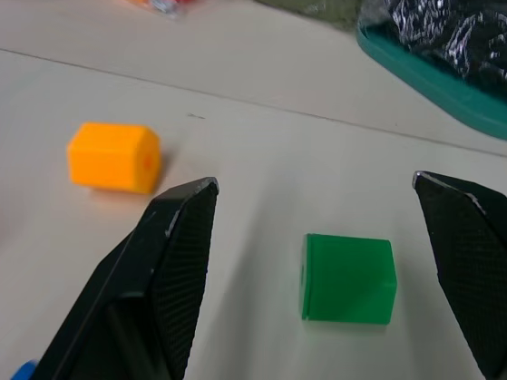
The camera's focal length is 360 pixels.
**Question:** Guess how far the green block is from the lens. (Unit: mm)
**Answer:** 123

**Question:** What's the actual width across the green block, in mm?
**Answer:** 33

